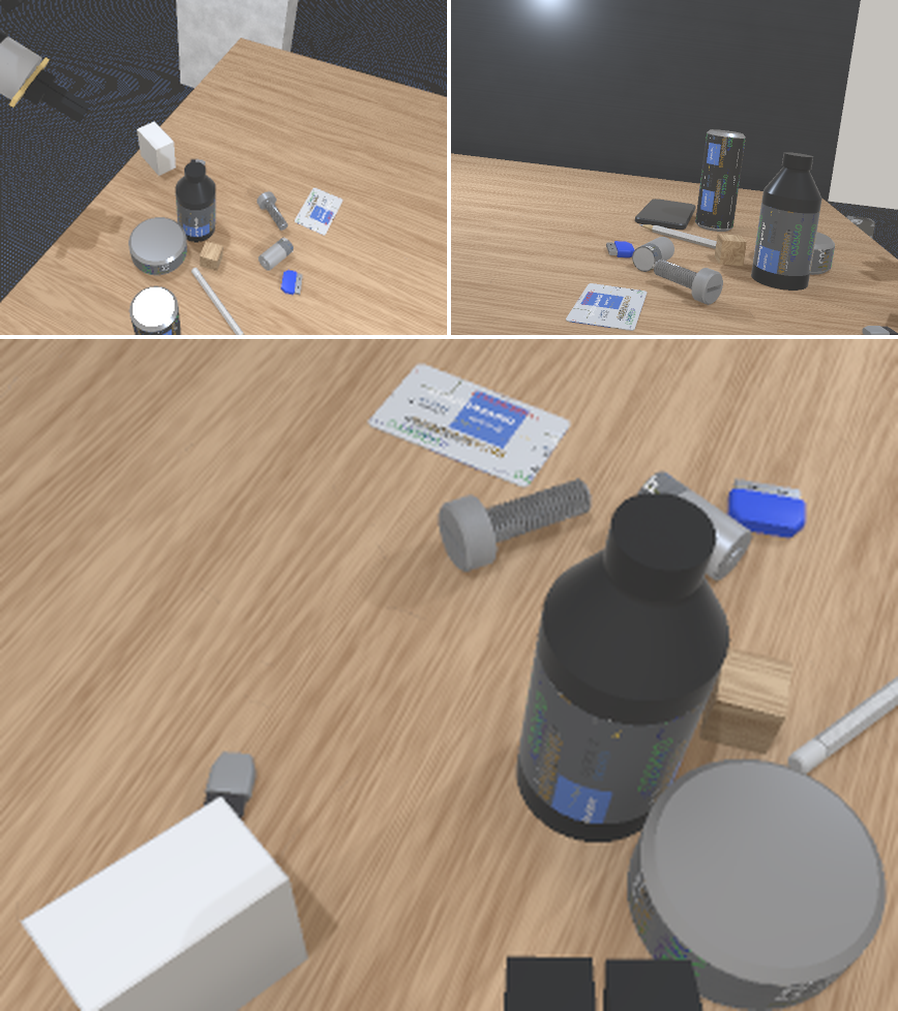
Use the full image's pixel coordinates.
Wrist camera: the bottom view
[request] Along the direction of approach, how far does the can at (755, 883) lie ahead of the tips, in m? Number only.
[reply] 0.170
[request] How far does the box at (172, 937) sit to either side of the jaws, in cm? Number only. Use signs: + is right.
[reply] -10.9
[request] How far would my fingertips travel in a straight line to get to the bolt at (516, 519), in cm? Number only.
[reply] 31.8
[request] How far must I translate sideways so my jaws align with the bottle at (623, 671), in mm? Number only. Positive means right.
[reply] 16
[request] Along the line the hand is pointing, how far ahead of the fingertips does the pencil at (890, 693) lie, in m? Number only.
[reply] 0.273
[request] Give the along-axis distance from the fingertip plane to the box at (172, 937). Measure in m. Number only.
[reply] 0.109
